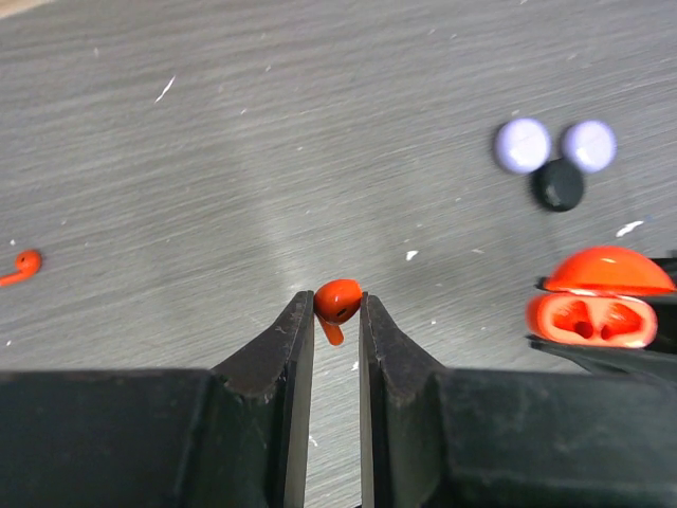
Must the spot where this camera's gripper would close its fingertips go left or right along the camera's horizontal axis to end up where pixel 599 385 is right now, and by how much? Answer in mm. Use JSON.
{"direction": "right", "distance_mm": 24}

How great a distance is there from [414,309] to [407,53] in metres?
0.226

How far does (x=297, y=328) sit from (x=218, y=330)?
0.789ft

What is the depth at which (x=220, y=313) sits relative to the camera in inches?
12.92

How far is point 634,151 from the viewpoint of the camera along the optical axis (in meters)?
0.416

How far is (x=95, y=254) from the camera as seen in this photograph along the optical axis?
1.016 ft

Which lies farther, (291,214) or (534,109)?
(534,109)

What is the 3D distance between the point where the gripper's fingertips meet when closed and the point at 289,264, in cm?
19.5

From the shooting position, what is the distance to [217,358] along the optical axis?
327mm

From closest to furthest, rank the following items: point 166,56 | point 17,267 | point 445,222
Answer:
point 17,267
point 166,56
point 445,222

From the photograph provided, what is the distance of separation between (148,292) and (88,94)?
6.16 inches

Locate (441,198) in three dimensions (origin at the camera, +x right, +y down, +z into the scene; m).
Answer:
(0.092, -0.051, 0.370)

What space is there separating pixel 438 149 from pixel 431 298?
133 mm

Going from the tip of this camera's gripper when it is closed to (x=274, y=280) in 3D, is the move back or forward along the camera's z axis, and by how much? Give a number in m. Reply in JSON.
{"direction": "forward", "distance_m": 0.188}

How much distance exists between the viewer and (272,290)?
337mm

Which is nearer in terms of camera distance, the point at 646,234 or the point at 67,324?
the point at 67,324

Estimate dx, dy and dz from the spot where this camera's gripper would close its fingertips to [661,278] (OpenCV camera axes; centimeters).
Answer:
(12.8, -0.8, 0.9)

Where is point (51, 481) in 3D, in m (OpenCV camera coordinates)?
(-0.021, 0.016, 0.030)

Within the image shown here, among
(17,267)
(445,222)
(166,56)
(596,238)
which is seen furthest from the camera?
(596,238)

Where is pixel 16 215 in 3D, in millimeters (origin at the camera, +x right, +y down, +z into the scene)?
(-235, -30, 299)

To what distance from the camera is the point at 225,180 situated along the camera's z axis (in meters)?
0.331

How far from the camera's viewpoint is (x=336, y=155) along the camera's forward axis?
0.350m

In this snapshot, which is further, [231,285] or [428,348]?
[428,348]

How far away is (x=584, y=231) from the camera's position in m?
0.401

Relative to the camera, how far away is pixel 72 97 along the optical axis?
30.8 centimetres

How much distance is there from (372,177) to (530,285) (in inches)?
7.12
